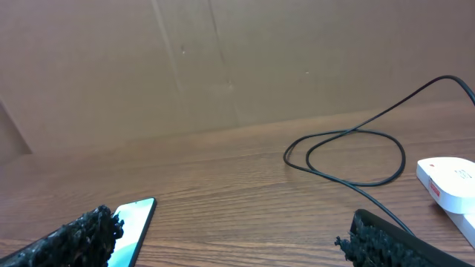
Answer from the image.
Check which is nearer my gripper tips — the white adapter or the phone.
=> The white adapter
